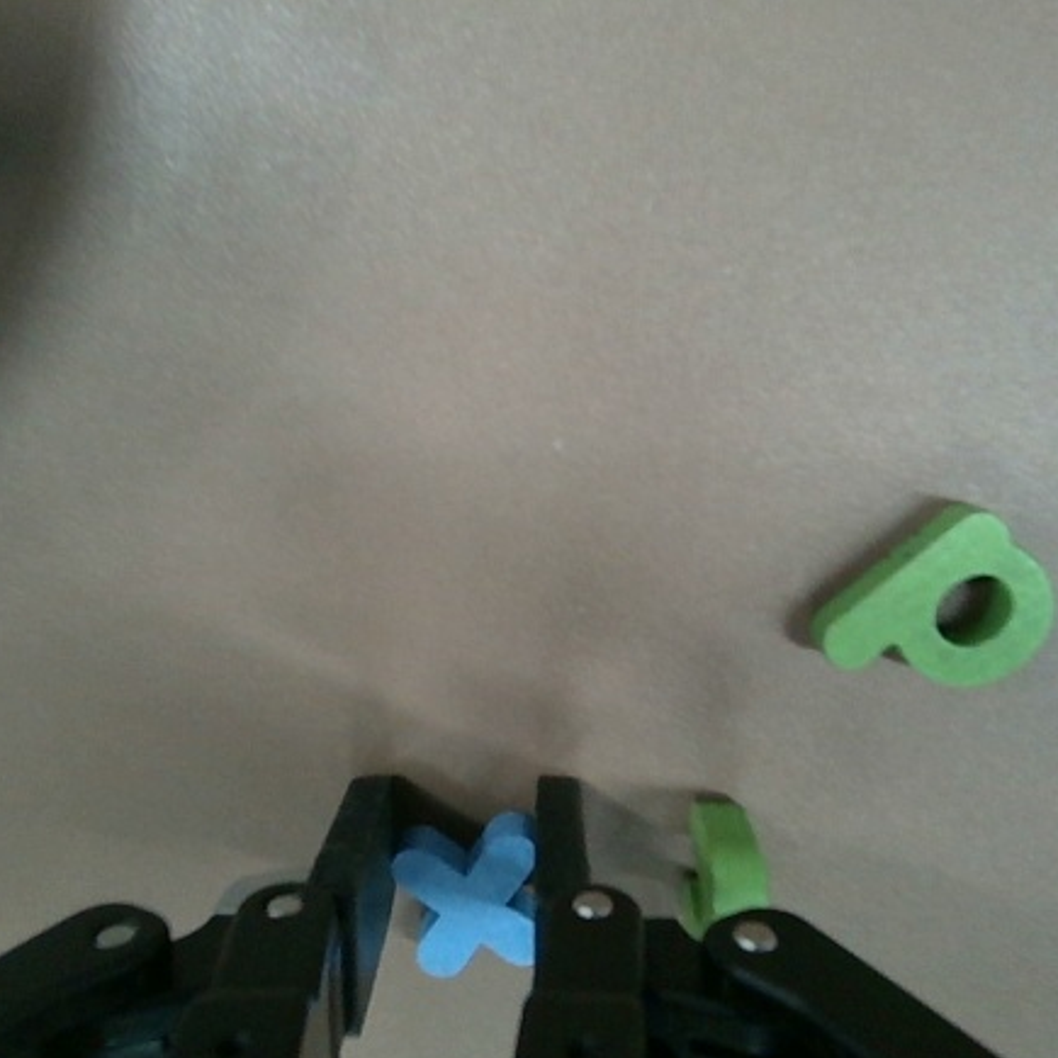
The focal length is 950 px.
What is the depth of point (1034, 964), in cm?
16.0
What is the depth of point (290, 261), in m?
0.138
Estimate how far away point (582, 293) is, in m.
0.139
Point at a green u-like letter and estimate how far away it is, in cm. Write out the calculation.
Pixel: (718, 857)
Endpoints: (691, 867), (767, 867)
Apparent size = 767 - 691 = 76 px
True size: about 1.2 cm
Distance from the camera = focal length * true size / apparent size = 950 * 1.2 / 76 = 15.0 cm
